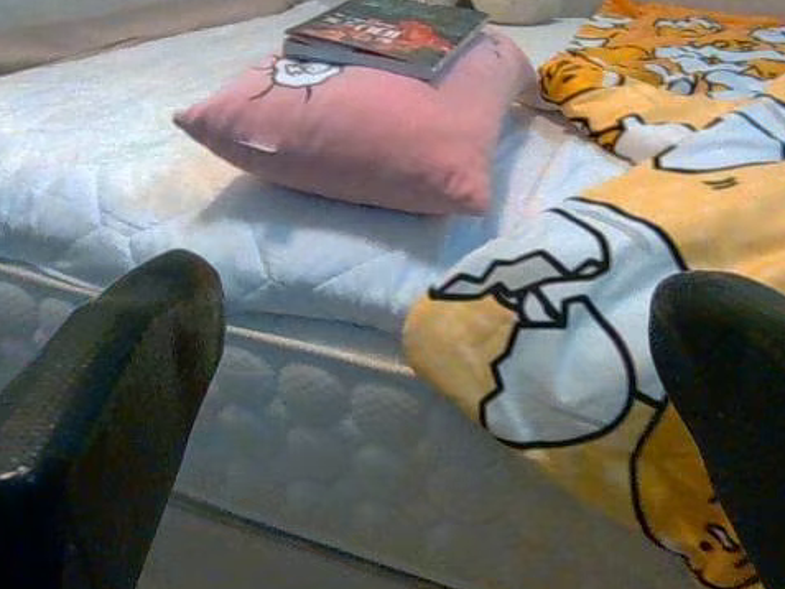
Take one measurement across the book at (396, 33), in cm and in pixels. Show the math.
Actual size ~ 15.6 cm
Opposite edges: (309, 19), (466, 45)
Size in the image = sqrt((466 - 309)**2 + (45 - 19)**2) = 159 px
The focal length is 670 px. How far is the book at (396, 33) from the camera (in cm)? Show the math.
Distance = focal length * actual size / size in the image = 670 * 15.6 / 159 = 65.7 cm
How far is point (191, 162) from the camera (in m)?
0.679
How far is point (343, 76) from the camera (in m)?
0.572
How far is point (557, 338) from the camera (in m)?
0.460
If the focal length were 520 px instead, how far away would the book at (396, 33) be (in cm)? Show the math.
Distance = focal length * actual size / size in the image = 520 * 15.6 / 159 = 51.0 cm
